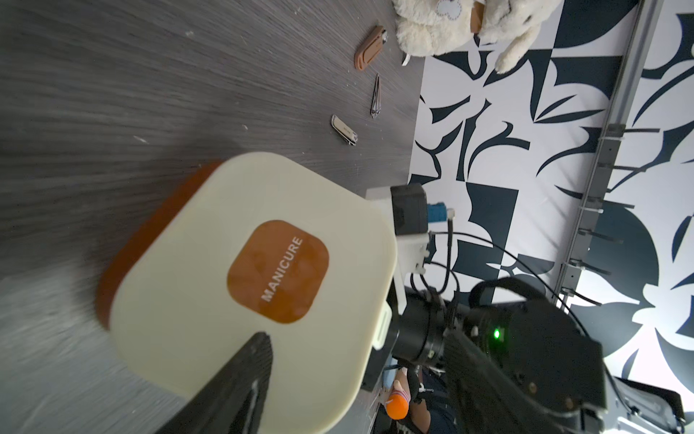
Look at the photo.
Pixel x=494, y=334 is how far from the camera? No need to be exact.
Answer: 0.15m
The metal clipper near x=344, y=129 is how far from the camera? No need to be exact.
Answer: 0.28m
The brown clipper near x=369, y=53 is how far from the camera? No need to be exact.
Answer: 0.30m
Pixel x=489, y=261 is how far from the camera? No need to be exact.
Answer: 0.70m
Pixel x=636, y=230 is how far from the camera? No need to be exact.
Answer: 0.54m
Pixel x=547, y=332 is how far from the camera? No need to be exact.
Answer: 0.14m
